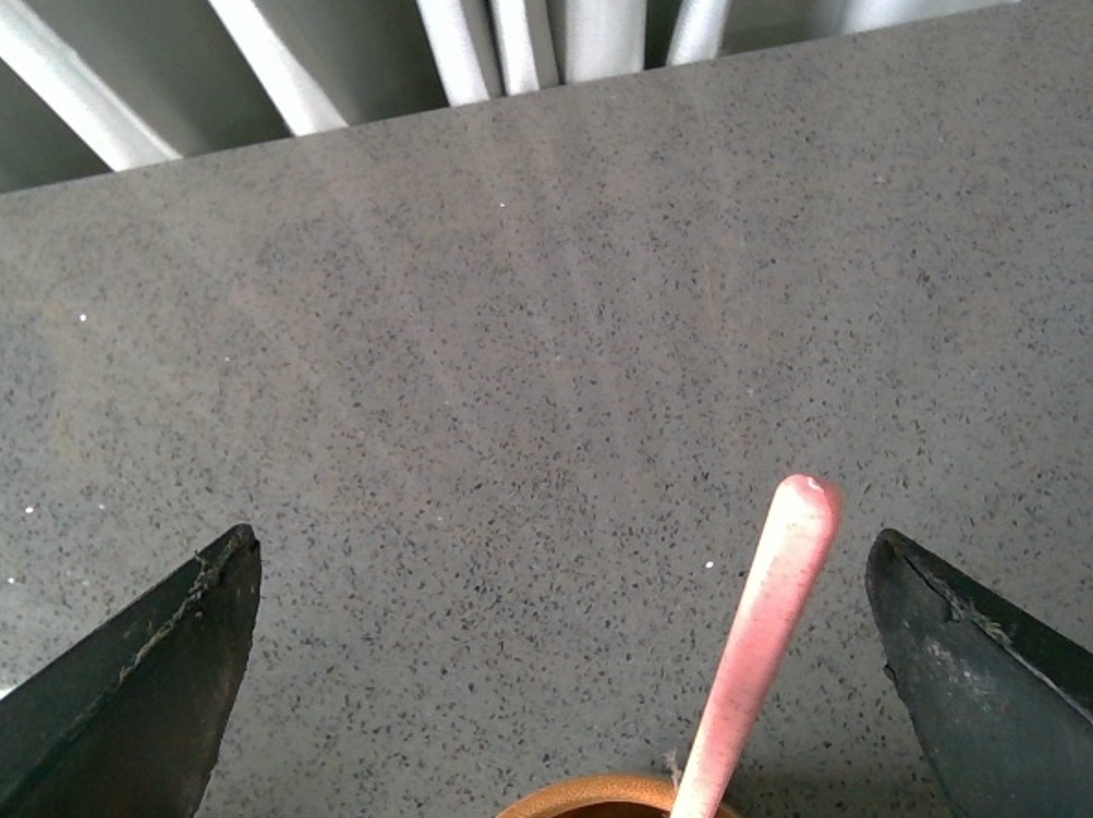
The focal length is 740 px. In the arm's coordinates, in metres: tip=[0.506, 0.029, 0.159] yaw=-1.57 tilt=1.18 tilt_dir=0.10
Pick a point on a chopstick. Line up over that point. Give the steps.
Chopstick: pixel (754, 643)
Where the gripper would land: (648, 776)
Error right in the picture: about 0.024 m
Error up in the picture: about -0.013 m, after correcting for the viewing angle (in raw pixels, the point is above the landing spot)
Picture right, in the arm's axes = (cos(yaw), sin(yaw)) = (cos(-1.57), sin(-1.57)) = (0.001, -1.000)
Picture up, in the arm's axes = (-sin(yaw), cos(yaw)) = (1.000, 0.001)
Move = error right * picture right + error up * picture up = 0.024 * (0.001, -1.000) + (-0.013) * (1.000, 0.001) = (-0.013, -0.024) m
Target = tip + move = (0.506, 0.029) + (-0.013, -0.024) = (0.493, 0.005) m
Distance to move = sqrt((-0.013)^2 + (-0.024)^2) = 0.027 m
Lined up already (within 0.02 m)? 0.027 >= 0.02, so no
